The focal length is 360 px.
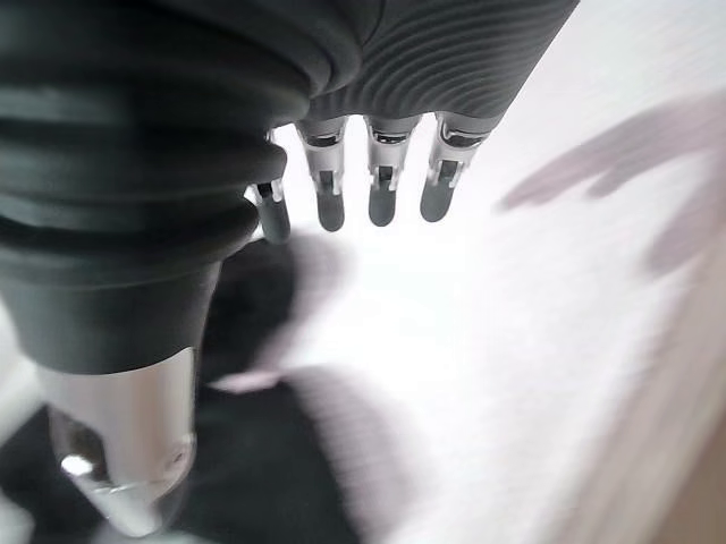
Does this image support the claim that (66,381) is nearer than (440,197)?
Yes

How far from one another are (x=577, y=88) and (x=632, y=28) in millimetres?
70

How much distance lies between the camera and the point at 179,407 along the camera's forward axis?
73 millimetres

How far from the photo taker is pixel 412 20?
5.8 centimetres

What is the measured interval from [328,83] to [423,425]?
0.242m

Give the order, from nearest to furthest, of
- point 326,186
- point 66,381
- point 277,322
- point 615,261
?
point 66,381 → point 326,186 → point 615,261 → point 277,322

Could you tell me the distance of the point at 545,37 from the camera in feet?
0.225

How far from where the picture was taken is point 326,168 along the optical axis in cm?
13.7

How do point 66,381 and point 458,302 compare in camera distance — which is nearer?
point 66,381

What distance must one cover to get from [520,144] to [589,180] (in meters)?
0.063

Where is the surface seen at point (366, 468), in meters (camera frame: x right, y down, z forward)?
(0.016, 0.132, 0.263)

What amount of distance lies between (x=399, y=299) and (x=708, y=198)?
0.224 meters

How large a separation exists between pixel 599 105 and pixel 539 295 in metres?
0.161

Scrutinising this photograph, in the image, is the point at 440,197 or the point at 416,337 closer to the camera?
the point at 440,197

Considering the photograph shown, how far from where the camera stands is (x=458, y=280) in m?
0.281

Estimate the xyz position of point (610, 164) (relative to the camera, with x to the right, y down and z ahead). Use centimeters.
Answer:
(19.2, -8.8, 26.3)

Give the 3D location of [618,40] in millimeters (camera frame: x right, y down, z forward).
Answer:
(226, -203, 297)

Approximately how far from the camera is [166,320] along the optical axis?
0.060 meters

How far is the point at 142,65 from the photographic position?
40 millimetres

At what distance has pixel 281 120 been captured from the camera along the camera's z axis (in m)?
0.061

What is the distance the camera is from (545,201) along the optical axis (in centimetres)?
27.4

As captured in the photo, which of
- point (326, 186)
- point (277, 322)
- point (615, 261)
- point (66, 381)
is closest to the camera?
point (66, 381)

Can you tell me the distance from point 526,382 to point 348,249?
0.605ft
